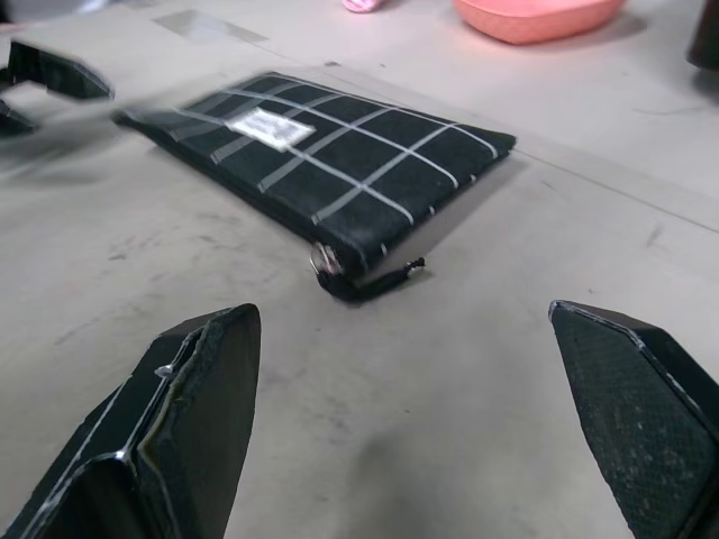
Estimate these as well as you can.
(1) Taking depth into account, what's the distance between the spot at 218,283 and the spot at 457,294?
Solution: 4.1 inches.
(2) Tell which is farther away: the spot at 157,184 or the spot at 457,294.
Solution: The spot at 157,184.
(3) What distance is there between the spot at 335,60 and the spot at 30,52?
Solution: 8.6 inches.
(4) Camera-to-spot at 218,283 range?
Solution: 7.8 inches.
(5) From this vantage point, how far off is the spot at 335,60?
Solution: 14.9 inches.
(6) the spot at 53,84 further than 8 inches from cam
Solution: Yes.
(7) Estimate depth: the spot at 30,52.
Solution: 10.9 inches.
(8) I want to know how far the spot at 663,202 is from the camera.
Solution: 8.0 inches.
